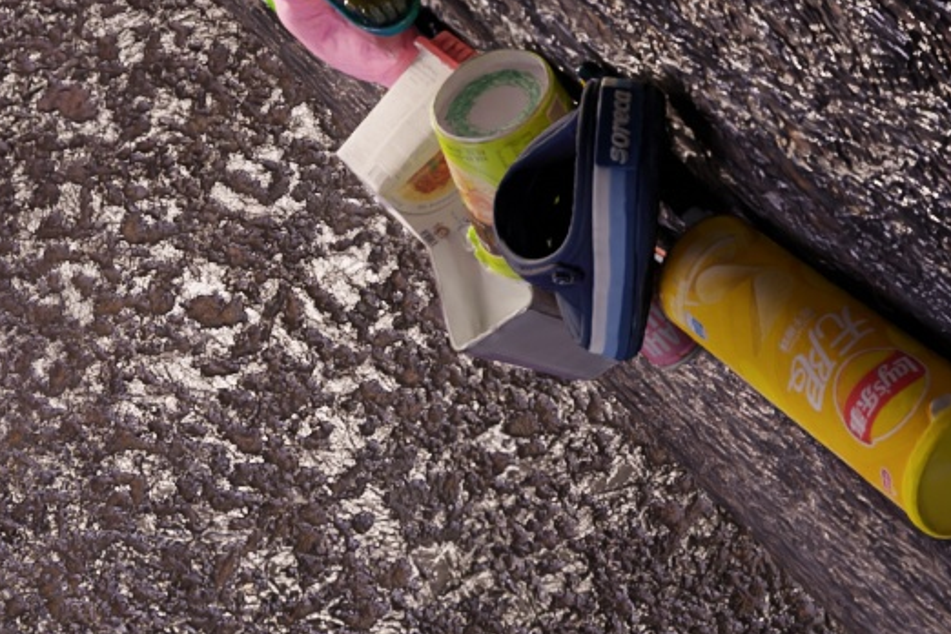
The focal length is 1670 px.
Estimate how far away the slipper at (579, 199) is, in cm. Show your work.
Edge pixels: (607, 72), (584, 349)
Physical size parallel to the image plane ≈ 15.0 cm
Size in the image = √((607 - 584)² + (349 - 72)²) = 278 px
Distance from the camera = focal length · physical size / size in the image = 1670 · 15.0 / 278 = 90.1 cm
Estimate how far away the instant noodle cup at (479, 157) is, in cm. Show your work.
Edge pixels: (543, 57), (476, 255)
Physical size parallel to the image plane ≈ 13.2 cm
Size in the image = √((543 - 476)² + (255 - 57)²) = 209 px
Distance from the camera = focal length · physical size / size in the image = 1670 · 13.2 / 209 = 105.5 cm
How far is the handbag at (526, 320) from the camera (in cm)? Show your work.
Edge pixels: (444, 235), (598, 379)
Physical size parallel to the image plane ≈ 17.2 cm
Size in the image = √((598 - 444)² + (379 - 235)²) = 211 px
Distance from the camera = focal length · physical size / size in the image = 1670 · 17.2 / 211 = 136.1 cm
